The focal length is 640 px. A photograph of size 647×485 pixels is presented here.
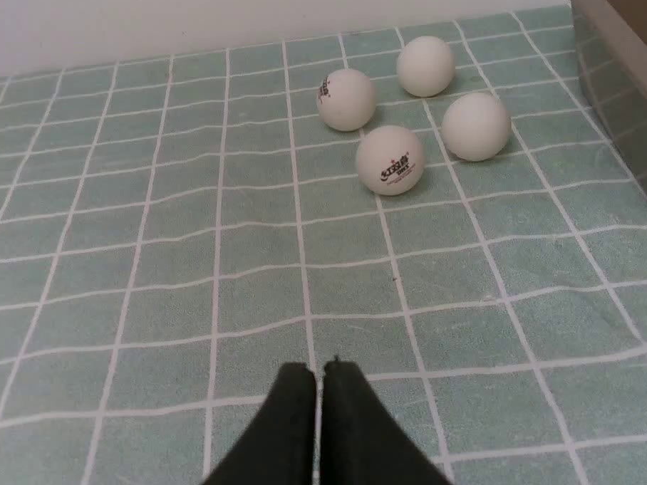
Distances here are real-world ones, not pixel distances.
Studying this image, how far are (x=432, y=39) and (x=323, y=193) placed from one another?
149 millimetres

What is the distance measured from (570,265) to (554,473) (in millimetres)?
118

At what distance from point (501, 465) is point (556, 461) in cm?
2.1

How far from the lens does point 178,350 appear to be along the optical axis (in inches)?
11.75

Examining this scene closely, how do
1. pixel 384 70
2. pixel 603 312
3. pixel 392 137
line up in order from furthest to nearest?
pixel 384 70 → pixel 392 137 → pixel 603 312

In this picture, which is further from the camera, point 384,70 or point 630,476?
point 384,70

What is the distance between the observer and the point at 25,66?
53.8 cm

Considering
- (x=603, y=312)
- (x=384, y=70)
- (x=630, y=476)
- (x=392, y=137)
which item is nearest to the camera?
(x=630, y=476)

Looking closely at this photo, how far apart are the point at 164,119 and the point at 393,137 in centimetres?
18.5

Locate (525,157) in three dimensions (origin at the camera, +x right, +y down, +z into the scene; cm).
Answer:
(12.4, -5.3, 40.1)

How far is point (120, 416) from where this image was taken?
27.3 cm

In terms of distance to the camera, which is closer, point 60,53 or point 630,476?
point 630,476

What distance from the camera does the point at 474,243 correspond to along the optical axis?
34.3 cm

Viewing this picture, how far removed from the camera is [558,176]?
38.3 cm

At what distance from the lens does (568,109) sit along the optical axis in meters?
0.438

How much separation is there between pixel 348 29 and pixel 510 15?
138mm

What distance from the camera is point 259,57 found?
0.527m

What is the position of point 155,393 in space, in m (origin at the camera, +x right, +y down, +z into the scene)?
(-0.074, 0.067, 0.281)

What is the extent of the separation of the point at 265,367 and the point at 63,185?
0.678ft

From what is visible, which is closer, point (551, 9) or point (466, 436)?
point (466, 436)

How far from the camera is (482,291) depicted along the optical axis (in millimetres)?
317

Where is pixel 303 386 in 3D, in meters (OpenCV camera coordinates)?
(-0.003, 0.023, 0.103)

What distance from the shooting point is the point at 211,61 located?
526 millimetres
